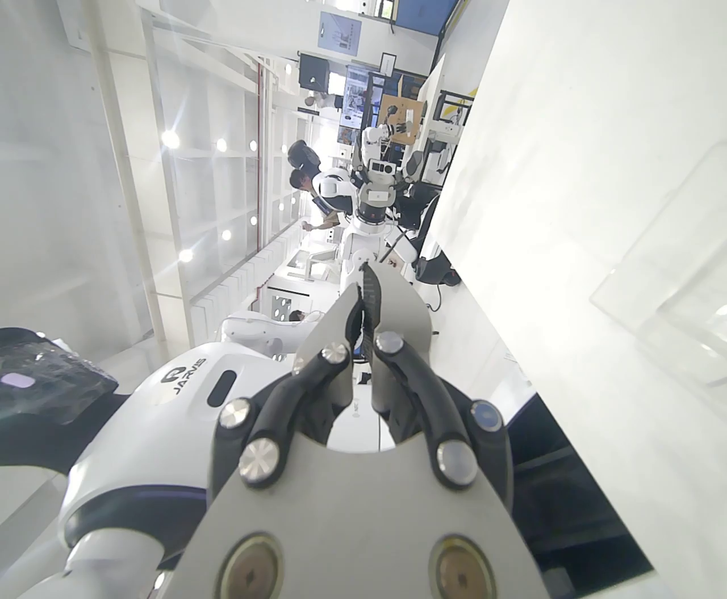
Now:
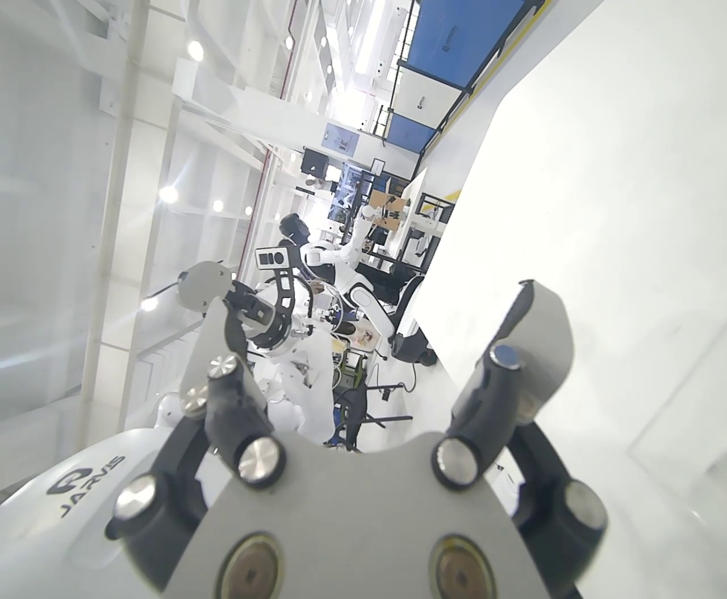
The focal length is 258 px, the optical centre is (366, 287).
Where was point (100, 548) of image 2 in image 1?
[208, 410]
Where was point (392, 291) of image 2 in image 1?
[413, 216]
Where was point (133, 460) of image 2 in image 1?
[212, 361]
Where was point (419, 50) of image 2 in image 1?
out of view
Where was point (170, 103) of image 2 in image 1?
[139, 20]
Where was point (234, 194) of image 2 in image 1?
[234, 128]
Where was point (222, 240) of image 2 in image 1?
[235, 182]
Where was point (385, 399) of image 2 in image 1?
hidden
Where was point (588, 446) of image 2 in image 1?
[572, 311]
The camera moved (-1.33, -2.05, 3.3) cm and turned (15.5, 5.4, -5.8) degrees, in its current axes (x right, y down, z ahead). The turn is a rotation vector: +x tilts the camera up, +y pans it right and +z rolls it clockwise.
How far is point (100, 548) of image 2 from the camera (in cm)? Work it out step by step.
In image 1: (208, 410)
Lens distortion: too large to triangulate
Estimated depth ≈ 23.8 cm
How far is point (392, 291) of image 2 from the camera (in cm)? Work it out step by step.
In image 1: (413, 216)
Lens distortion: small
With the camera's turn undone = (413, 216) rotated by (-15.5, -5.4, 5.8) degrees = (390, 292)
Disparity in x = 390 - 392 = -2 px, too small to triangulate
Estimated depth ≈ 239.6 cm
